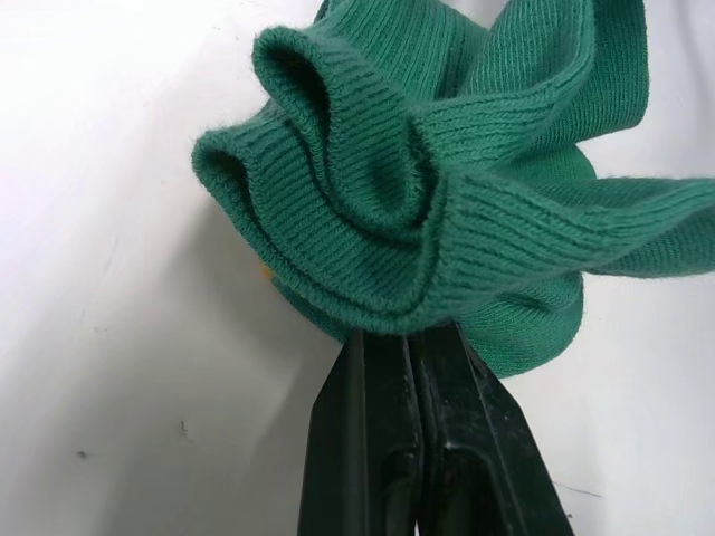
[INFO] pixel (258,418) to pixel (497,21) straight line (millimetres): 99
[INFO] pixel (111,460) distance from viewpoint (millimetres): 91
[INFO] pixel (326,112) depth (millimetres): 61
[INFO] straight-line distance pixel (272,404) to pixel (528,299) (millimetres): 61
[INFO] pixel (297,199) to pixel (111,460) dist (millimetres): 71
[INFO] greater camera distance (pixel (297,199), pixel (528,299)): pixel (528,299)
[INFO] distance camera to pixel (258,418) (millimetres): 99
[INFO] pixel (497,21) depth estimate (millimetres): 89
